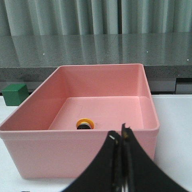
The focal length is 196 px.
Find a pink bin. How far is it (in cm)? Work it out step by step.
Location: (38, 152)
Edge pixels: (1, 138), (153, 101)
Span in the image = sqrt((153 - 1)^2 + (138 - 101)^2) = 156 px
Real span: about 24.5 cm
Depth = focal length * real span / span in the image = 196 * 24.5 / 156 = 30.8 cm
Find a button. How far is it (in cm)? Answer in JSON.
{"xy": [85, 123], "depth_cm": 41.2}
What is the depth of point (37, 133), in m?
0.28
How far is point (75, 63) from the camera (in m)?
0.61
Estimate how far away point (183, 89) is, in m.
0.60
